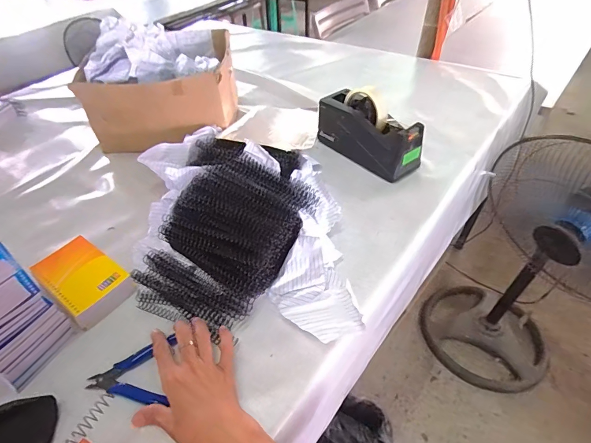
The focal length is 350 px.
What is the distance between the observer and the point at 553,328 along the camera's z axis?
4.223 feet

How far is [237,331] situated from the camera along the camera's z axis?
0.424 meters

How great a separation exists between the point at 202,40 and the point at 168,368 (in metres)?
0.650

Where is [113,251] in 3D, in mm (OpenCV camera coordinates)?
(-283, 46, 518)

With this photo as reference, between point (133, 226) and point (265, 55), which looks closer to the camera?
point (133, 226)

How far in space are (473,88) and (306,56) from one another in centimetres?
48.0

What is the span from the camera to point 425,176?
629mm

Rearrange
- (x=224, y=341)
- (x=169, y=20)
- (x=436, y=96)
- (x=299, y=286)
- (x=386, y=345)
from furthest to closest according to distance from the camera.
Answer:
(x=169, y=20) → (x=386, y=345) → (x=436, y=96) → (x=299, y=286) → (x=224, y=341)

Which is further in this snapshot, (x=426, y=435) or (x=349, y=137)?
(x=426, y=435)

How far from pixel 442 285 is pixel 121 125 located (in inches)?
47.84

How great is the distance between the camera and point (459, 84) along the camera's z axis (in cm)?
87.5

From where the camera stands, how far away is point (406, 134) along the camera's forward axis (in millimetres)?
569

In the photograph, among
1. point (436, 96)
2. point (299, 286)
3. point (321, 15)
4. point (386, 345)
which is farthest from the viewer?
point (321, 15)

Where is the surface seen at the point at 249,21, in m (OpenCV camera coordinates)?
(-0.310, -1.334, 2.285)

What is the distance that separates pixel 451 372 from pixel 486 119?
82.6cm

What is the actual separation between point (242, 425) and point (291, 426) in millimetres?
105

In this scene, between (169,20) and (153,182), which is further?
(169,20)

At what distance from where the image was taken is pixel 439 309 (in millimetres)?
1305

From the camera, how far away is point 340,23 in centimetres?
140.7

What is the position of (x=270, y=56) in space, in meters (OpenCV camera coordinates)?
(-0.077, -0.503, 1.049)

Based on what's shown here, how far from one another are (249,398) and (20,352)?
0.259 m

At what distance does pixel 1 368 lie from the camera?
13.68 inches

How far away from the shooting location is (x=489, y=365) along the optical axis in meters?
1.168
